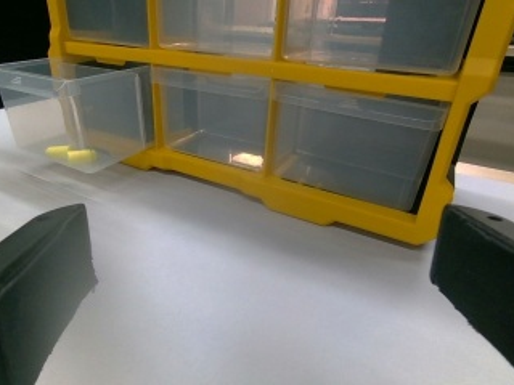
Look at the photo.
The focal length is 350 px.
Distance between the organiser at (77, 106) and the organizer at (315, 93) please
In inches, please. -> 7.0in
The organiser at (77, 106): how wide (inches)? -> 5.0in
